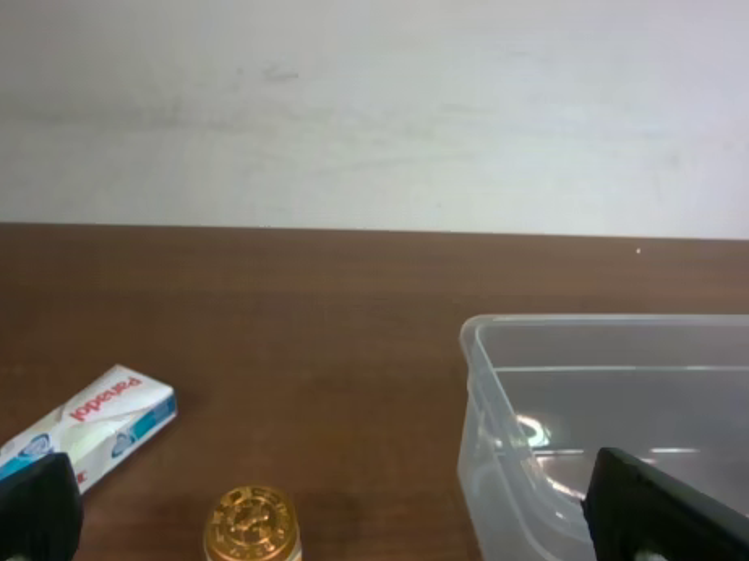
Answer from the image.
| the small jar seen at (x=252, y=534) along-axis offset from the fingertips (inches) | 3.3 |
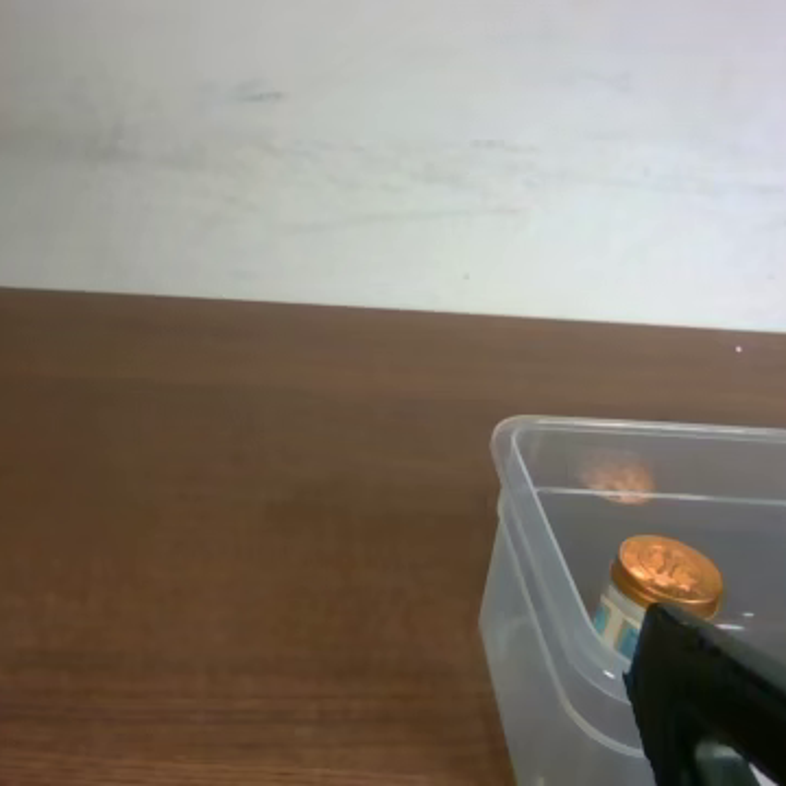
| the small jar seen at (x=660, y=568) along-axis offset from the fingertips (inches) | 6.1 |
